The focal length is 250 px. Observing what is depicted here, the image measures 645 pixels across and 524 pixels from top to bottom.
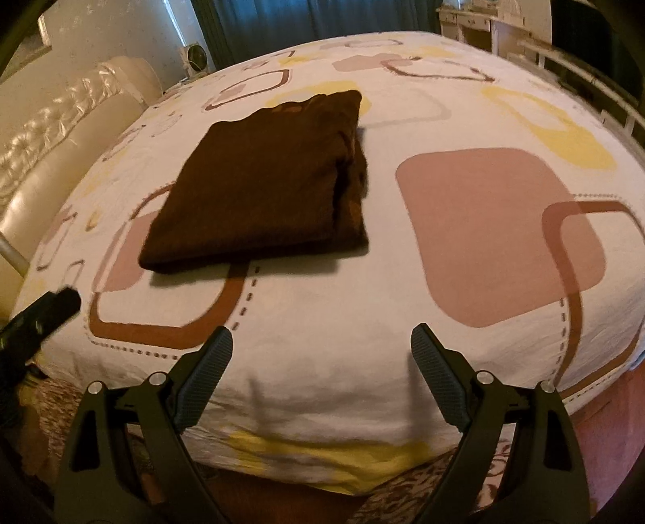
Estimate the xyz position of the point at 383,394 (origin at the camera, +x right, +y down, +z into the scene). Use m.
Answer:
(0.034, 0.075, 0.122)

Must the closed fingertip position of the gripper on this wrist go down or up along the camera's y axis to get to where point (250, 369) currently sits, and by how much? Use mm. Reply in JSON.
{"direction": "down", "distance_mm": 34}

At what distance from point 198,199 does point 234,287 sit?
3.57 inches

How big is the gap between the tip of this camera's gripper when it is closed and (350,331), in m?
0.024

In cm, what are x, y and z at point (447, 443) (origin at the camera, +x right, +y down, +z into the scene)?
(7.3, 10.7, 10.2)

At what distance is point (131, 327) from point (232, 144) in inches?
8.71

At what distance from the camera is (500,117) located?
249 mm

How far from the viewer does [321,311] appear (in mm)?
158

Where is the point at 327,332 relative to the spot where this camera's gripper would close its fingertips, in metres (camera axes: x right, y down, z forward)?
(0.002, 0.008, 0.019)

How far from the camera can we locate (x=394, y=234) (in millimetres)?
179

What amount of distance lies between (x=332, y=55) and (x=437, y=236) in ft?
2.759

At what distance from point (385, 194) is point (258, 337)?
0.503ft

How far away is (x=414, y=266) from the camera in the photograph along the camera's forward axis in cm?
16.1

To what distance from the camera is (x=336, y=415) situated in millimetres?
123

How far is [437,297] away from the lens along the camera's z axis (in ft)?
0.475

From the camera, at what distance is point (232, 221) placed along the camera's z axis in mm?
175

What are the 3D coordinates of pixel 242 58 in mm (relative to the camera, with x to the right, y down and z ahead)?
(-945, -2383, 2108)

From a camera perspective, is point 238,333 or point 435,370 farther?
point 238,333

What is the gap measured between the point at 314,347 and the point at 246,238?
0.087m

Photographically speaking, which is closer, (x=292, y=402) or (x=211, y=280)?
(x=292, y=402)

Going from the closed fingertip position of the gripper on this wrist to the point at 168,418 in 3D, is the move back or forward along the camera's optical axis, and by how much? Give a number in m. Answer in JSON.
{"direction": "back", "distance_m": 0.078}

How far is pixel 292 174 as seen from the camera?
17.7cm

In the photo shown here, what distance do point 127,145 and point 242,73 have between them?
577 millimetres

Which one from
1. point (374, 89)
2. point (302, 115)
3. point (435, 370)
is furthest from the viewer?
point (374, 89)

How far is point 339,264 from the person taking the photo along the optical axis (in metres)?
0.175

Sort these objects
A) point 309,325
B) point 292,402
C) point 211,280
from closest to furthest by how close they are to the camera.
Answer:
point 292,402, point 309,325, point 211,280
